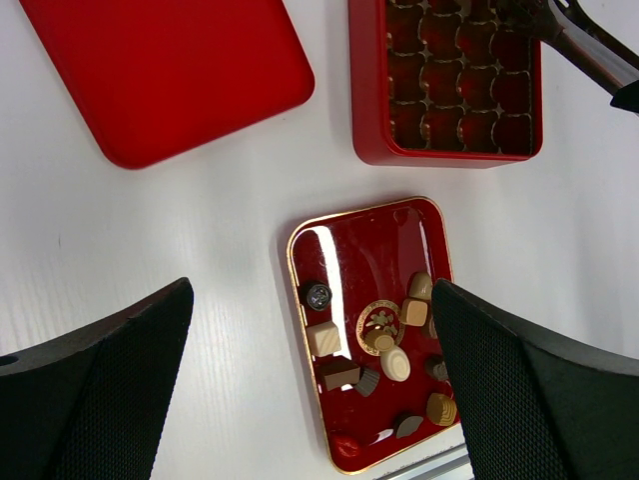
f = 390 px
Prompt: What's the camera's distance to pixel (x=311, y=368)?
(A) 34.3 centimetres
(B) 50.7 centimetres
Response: (A) 34.3 centimetres

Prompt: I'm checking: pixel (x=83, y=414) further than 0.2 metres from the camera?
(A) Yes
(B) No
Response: (B) No

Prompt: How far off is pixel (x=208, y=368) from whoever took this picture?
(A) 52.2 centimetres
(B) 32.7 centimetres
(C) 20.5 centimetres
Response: (B) 32.7 centimetres

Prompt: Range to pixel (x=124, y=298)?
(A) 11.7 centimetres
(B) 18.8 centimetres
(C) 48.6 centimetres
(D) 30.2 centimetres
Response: (D) 30.2 centimetres

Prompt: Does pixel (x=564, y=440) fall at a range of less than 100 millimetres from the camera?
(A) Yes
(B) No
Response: (A) Yes

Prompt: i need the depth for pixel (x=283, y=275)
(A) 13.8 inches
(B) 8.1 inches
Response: (A) 13.8 inches

